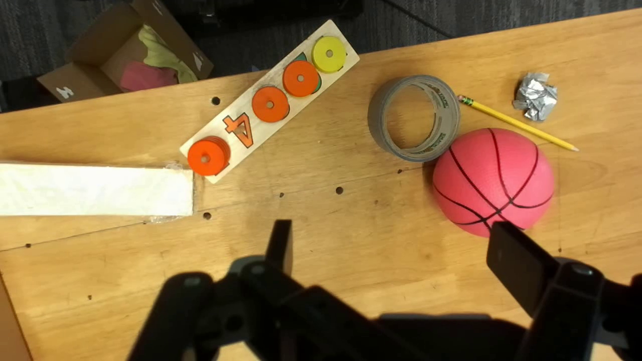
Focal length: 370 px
camera to the spot at (445, 268) distance pls
Answer in a sentence.
It's 0.495 metres away.
What's the straight distance from the spot at (613, 225) over to the spot at (224, 67)? Tell me briefly.
About 1.103 metres, straight-line.
Find which of the spot at (584, 169) and the spot at (224, 67) lies farther from the camera. Answer in a sentence.
The spot at (224, 67) is deeper.
Quick one: the spot at (613, 225) nearer the lens than the spot at (319, 146)? (Y/N)
N
So how far away from us is the spot at (132, 243) in this picture? Answer in a sentence.
It's 0.428 metres away.
Give an estimate of the distance between the spot at (330, 156) and the spot at (584, 169). Tell me briefly.
Approximately 0.344 metres.
How far is the spot at (445, 268) located from the spot at (319, 146)? Tell me briefly.
About 0.240 metres apart.
